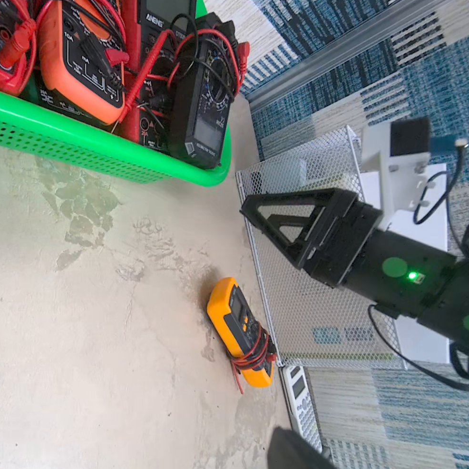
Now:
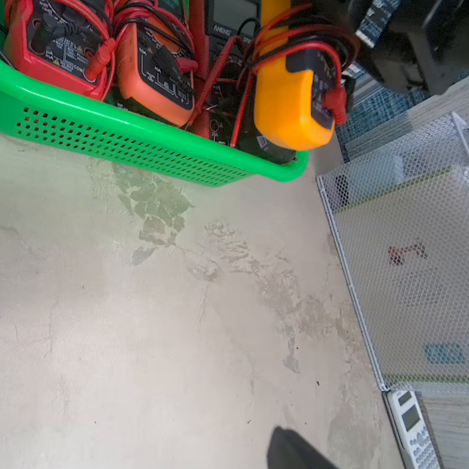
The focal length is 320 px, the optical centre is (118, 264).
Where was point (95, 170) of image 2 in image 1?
[15, 164]
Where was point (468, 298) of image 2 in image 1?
[346, 290]
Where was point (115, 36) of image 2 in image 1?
[36, 16]
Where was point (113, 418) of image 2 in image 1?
[36, 437]
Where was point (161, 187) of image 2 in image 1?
[89, 183]
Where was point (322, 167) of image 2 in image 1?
[241, 162]
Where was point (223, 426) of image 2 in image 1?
[147, 424]
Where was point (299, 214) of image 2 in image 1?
[220, 209]
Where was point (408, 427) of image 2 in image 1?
[296, 396]
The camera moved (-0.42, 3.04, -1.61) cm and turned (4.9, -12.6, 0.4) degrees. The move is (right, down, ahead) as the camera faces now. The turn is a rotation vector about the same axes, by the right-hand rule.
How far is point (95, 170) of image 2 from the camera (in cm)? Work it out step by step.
Match in image 1: (15, 164)
Lens distortion: small, but non-square pixels can throw off triangulation
Depth ≈ 32.0 cm
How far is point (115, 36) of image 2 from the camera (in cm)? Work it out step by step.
Match in image 1: (36, 16)
Lens distortion: small, but non-square pixels can throw off triangulation
Depth ≈ 27.9 cm
